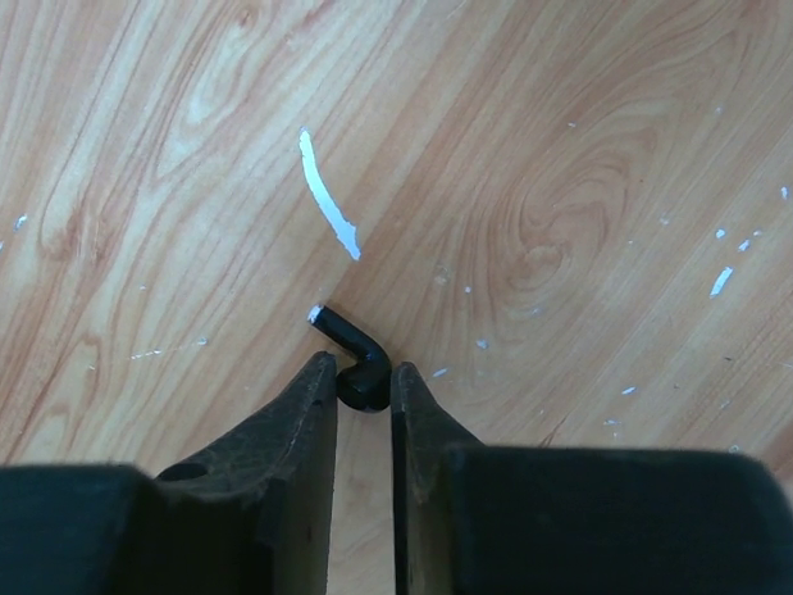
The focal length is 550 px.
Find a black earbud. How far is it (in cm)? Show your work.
Pixel: (363, 384)
Endpoints: (340, 314), (376, 410)
Span in the image = √((376 − 340)² + (410 − 314)²) = 103 px
True span ≈ 2.8 cm
Distance from the camera = focal length × true span / span in the image = 550 × 2.8 / 103 = 15.0 cm
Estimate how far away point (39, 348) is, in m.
0.149
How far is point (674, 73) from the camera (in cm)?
13.1
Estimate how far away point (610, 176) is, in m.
0.138
